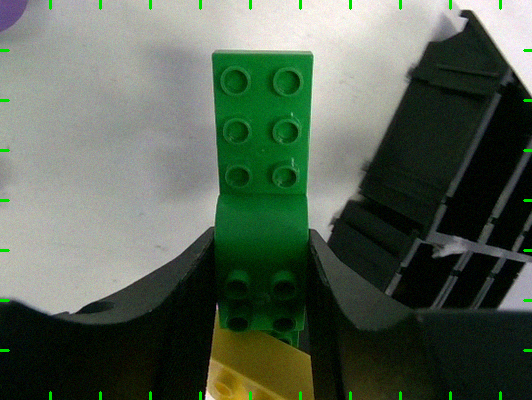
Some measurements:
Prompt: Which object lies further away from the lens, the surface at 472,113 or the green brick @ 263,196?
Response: The surface at 472,113 is farther.

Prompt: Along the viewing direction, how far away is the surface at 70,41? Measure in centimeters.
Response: It's 17.6 centimetres away.

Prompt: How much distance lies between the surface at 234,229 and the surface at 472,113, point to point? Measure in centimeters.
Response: About 23.4 centimetres, straight-line.

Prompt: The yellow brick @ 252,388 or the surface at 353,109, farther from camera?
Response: I think the surface at 353,109.

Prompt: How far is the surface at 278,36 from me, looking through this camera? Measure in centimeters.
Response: I'd say 23.6 centimetres.

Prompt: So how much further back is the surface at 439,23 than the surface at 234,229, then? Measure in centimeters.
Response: My estimate is 19.1 centimetres.

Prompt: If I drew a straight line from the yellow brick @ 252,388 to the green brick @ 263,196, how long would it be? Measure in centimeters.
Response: approx 6.9 centimetres

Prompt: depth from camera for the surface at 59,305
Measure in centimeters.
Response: Close to 23.3 centimetres.

